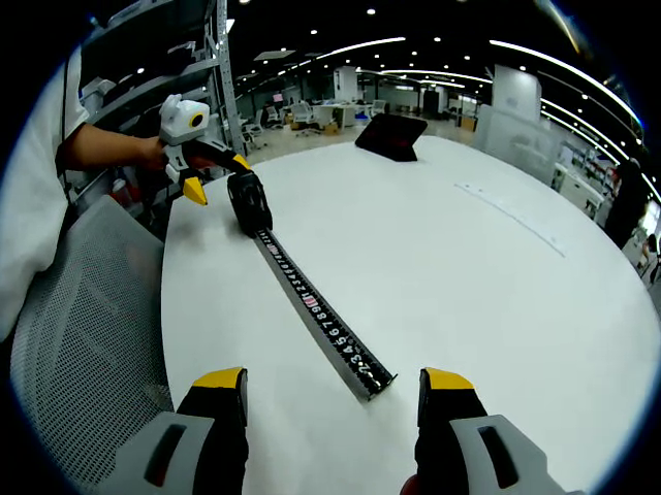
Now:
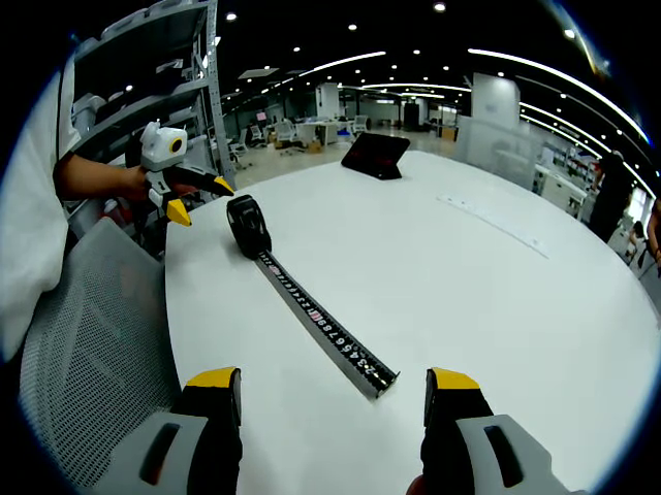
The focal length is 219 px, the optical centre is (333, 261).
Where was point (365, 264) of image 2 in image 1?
[371, 248]
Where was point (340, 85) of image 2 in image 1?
[358, 69]
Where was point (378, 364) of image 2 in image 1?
[374, 362]
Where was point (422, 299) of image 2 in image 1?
[431, 291]
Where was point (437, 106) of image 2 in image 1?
[457, 95]
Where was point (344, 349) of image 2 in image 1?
[337, 341]
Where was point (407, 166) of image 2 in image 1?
[423, 149]
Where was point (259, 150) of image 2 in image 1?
[275, 130]
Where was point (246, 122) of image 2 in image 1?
[262, 103]
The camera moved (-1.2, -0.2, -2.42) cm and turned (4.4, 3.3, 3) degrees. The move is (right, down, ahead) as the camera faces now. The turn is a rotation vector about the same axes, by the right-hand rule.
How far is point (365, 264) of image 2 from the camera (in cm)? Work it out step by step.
Match in image 1: (371, 248)
Lens distortion: small
With the camera's turn undone = (371, 248) rotated by (-4.4, -3.3, -3) degrees = (358, 263)
Disparity in x = 358 - 365 = -7 px, too small to triangulate
Depth ≈ 29.4 cm
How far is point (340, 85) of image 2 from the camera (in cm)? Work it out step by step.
Match in image 1: (358, 69)
Lens distortion: too large to triangulate
Depth ≈ 458.7 cm
